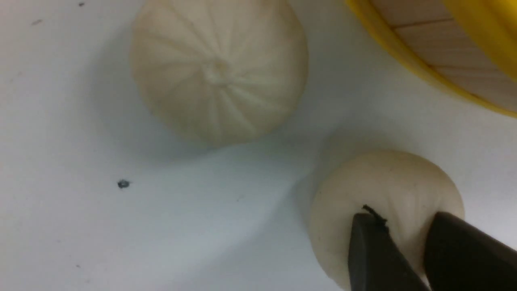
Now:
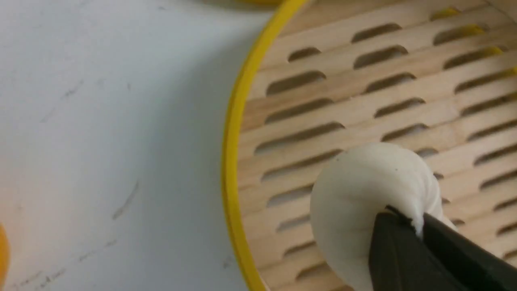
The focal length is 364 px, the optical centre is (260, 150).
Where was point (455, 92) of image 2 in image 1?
out of view
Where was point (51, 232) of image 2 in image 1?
out of view
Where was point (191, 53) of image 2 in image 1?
out of view
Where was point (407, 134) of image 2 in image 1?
out of view
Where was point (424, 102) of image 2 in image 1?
out of view
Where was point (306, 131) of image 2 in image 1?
out of view
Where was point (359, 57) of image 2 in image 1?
out of view
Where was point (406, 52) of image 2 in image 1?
out of view
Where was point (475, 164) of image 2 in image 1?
out of view
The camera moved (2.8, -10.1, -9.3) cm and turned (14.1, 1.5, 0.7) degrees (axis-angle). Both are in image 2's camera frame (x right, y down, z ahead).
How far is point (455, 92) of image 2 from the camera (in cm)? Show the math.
Same point in image 1: out of view, so can't triangulate
Depth ≈ 21.6 cm
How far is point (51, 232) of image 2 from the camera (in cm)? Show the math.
Same point in image 1: out of view, so can't triangulate
Depth ≈ 21.3 cm
